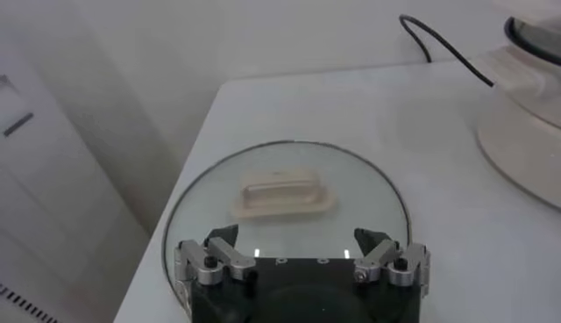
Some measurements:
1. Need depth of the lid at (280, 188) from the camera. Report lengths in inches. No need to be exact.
12 inches
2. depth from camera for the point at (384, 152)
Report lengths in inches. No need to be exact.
16 inches
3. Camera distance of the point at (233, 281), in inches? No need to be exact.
6 inches
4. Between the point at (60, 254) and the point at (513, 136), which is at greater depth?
The point at (60, 254)
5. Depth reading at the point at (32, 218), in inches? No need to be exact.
19 inches
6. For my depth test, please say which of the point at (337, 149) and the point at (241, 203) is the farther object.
The point at (337, 149)
